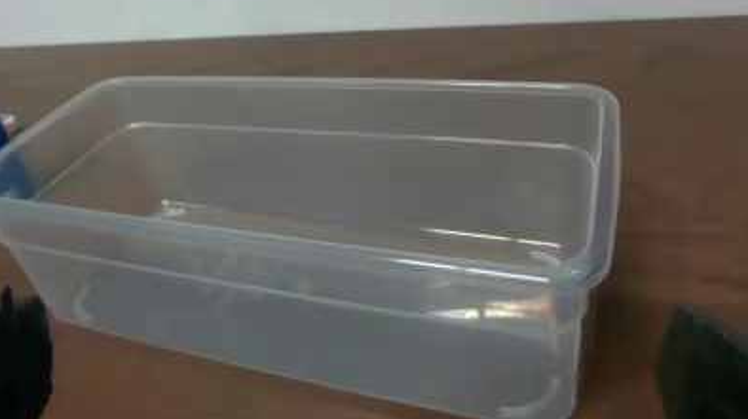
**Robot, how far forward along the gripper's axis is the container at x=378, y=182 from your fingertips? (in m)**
0.244 m

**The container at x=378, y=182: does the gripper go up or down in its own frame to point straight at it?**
down

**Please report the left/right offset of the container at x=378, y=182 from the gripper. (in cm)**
right: 1.3 cm

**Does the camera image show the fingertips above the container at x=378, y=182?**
no

